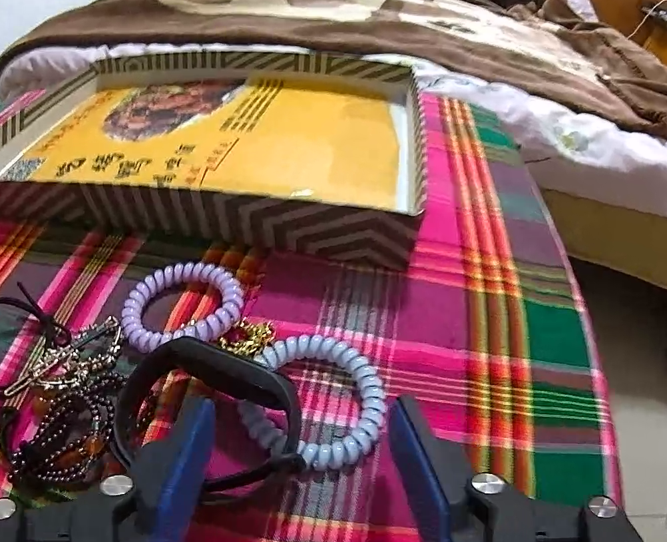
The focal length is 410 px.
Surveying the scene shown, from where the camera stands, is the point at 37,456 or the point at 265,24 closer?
the point at 37,456

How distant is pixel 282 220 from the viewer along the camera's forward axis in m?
0.18

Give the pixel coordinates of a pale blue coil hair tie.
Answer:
(361, 388)

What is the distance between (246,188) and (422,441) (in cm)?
18.0

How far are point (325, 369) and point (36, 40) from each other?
0.93m

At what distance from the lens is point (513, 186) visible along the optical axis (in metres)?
0.27

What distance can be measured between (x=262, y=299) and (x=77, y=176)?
0.17m

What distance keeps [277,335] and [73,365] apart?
8.8 centimetres

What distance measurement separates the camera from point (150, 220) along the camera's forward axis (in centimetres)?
19.4

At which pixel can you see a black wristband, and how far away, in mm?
[221,361], 127 mm

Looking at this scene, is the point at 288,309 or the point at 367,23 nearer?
the point at 288,309

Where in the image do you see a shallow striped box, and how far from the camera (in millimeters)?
(234, 222), 187 millimeters

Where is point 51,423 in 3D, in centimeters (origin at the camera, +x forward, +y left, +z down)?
(11.7, 10.3, 5.5)

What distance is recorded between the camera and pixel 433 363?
0.532 ft

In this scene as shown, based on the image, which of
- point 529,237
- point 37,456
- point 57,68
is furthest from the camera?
point 57,68

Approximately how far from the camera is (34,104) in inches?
10.70

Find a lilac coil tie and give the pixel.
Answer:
[194,271]

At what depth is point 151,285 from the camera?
0.561 ft

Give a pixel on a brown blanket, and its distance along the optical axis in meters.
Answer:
(367, 15), 0.862 meters

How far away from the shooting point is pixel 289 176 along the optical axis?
242 mm

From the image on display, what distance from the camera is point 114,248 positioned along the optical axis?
0.20 meters

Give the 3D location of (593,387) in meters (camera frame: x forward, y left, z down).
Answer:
(0.157, -0.122, 0.051)
